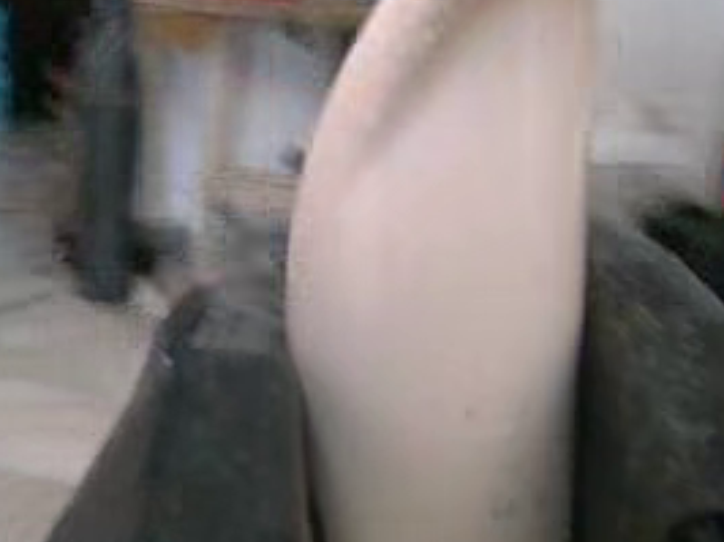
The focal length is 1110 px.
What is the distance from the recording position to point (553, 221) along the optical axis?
7.5cm

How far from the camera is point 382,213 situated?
0.071 metres

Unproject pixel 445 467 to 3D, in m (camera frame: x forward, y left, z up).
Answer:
(0.075, -0.006, -0.013)

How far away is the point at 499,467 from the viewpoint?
0.076 metres

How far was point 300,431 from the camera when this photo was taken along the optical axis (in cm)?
7.2

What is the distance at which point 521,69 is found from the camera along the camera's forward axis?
7.2cm

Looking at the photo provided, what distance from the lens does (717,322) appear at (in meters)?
0.075

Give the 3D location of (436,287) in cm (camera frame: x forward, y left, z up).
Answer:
(7.2, -0.5, -0.1)

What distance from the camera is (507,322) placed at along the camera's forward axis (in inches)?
2.90

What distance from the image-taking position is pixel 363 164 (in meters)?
0.070

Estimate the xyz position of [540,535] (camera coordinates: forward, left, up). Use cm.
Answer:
(7.9, -1.2, -1.9)

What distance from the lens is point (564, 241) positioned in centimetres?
7.5
